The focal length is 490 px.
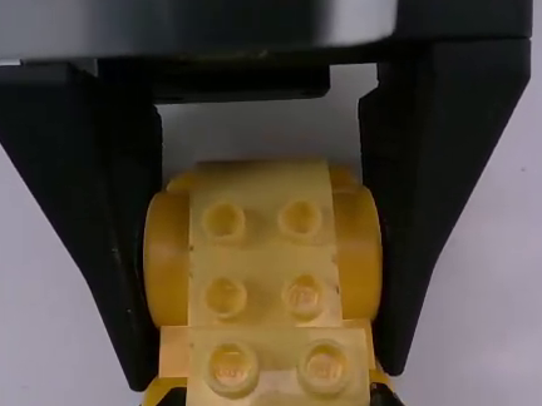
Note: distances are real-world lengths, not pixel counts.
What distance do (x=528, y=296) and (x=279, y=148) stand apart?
0.089 m

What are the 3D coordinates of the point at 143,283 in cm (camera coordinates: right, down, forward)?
(-2.8, 1.8, 10.6)

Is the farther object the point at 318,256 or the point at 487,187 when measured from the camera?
the point at 487,187

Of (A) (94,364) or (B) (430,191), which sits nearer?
(B) (430,191)

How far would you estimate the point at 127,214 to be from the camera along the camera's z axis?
0.102 metres

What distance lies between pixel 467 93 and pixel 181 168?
9.8 cm

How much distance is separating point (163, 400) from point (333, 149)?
10.3cm

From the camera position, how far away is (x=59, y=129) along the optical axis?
88 millimetres

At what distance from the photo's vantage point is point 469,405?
128 millimetres

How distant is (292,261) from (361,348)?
0.84 inches

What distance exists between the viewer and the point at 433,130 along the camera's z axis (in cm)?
9.0

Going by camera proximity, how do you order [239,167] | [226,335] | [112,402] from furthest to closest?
[112,402], [239,167], [226,335]

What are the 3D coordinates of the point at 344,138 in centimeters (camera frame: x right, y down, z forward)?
(2.4, -2.1, 16.5)

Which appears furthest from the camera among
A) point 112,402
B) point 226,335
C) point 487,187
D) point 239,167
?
point 487,187

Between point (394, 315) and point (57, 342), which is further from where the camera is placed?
point (57, 342)

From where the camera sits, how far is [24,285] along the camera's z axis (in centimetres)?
14.5

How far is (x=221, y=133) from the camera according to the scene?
0.167m

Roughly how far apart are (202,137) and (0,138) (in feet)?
0.271

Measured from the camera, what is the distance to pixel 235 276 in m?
0.095

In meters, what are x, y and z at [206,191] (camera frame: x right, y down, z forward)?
(-0.013, -0.002, 0.103)

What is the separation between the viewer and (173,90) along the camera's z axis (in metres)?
0.132

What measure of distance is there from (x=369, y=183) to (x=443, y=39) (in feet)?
0.140

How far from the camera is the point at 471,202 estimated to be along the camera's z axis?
155 mm
